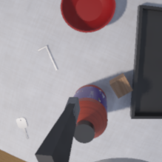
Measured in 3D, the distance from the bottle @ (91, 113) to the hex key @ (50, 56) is 156 millimeters.
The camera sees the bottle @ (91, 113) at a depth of 278 millimeters.
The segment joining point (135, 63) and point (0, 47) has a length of 280 millimeters.
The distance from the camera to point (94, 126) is 271 millimeters.
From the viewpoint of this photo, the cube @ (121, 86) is 347 millimeters away.
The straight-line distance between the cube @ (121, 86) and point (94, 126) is 108 millimeters.
